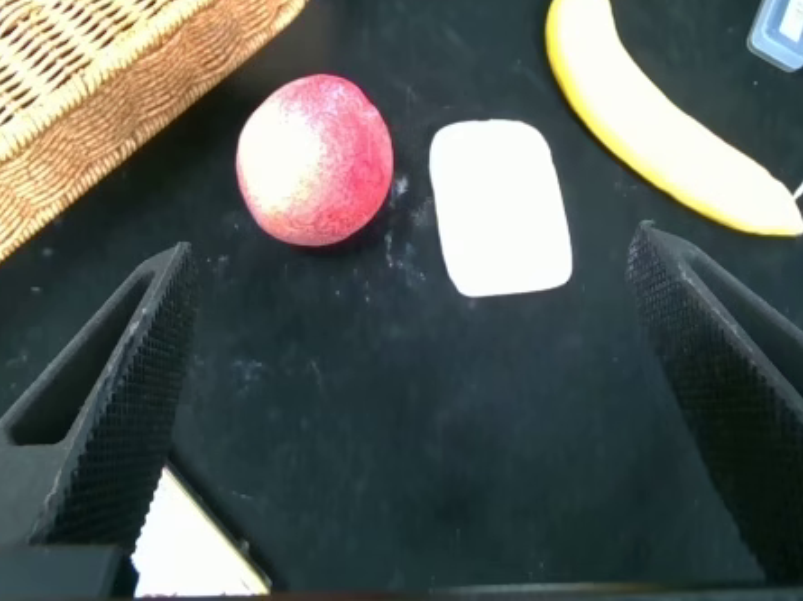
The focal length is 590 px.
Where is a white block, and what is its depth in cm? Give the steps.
Pixel: (502, 204)
Edges: (486, 121), (513, 292)
Apparent size = √((513 − 486)² + (292 − 121)²) = 173 px
Physical size ≈ 8.8 cm
Distance from the camera = focal length × physical size / apparent size = 590 × 8.8 / 173 = 30.0 cm
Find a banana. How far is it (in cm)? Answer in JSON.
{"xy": [663, 110], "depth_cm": 28.9}
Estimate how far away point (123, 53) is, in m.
0.221
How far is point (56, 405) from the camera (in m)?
0.080
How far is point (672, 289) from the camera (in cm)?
10.3
